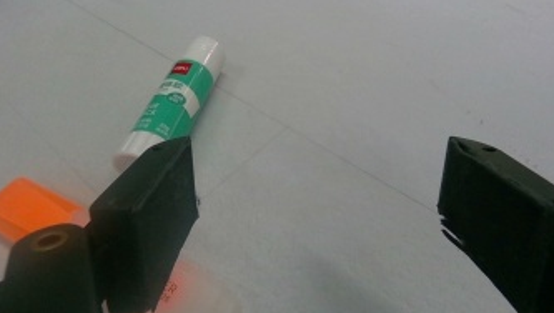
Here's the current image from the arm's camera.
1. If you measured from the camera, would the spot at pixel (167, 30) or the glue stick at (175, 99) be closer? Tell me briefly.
The glue stick at (175, 99) is closer.
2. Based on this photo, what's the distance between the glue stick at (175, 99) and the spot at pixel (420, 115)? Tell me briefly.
134 mm or so.
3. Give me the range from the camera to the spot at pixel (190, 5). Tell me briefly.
About 297 mm from the camera.
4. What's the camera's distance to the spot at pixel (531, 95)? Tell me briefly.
Estimated at 211 mm.
